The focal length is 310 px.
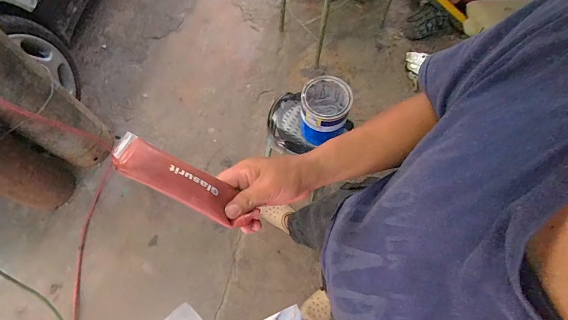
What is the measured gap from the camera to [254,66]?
1.842 metres

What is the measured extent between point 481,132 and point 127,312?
5.126 ft

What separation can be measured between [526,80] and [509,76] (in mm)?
15

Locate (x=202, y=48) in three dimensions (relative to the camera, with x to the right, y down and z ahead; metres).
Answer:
(-0.492, -0.671, 1.901)

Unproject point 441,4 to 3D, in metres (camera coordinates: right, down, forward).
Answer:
(1.030, -1.022, 2.065)

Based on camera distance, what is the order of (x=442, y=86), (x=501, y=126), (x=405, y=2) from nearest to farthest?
(x=501, y=126) < (x=442, y=86) < (x=405, y=2)

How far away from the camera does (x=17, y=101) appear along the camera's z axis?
1.115 metres

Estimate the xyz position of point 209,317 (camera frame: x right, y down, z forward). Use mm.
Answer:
(-312, 657, 1313)

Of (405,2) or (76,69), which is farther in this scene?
(405,2)

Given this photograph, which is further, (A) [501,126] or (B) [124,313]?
(B) [124,313]

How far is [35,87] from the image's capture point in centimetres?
118.0

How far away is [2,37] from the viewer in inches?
41.76

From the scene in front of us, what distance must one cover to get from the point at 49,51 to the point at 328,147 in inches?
65.80

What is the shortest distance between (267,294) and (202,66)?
1.293 metres

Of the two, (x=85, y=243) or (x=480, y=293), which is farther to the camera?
(x=85, y=243)

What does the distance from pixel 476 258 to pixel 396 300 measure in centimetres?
11.6

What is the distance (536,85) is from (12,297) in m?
1.904

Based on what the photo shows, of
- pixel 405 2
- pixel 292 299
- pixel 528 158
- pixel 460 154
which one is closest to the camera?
pixel 528 158

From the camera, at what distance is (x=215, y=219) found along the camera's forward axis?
13.66 inches

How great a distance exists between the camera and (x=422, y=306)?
0.309 meters

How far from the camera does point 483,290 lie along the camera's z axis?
0.248 metres

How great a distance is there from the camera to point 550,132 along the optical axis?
8.70 inches

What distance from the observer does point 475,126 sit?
28.0 centimetres
